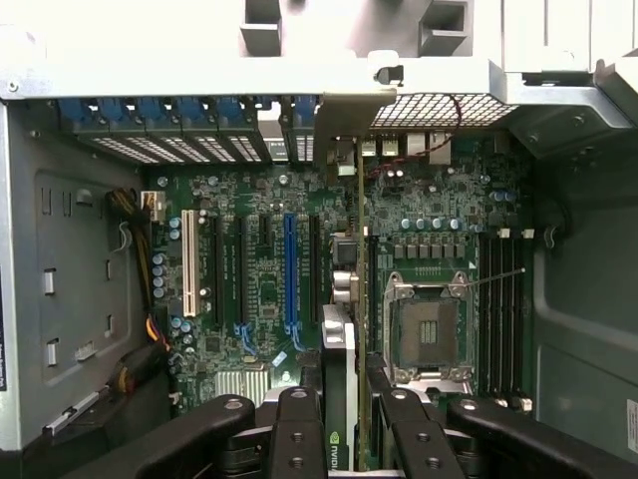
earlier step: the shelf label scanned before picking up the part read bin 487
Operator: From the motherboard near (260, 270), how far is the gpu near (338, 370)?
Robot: 207 mm
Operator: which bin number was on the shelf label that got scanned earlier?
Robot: the label read bin 487.
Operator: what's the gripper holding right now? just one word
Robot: gpu
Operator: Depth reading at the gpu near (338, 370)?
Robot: 128 mm
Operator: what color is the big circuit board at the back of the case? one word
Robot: green
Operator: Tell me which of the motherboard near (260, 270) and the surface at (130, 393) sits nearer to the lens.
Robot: The surface at (130, 393)
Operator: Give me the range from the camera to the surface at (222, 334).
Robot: 327 mm
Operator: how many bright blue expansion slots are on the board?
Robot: just one
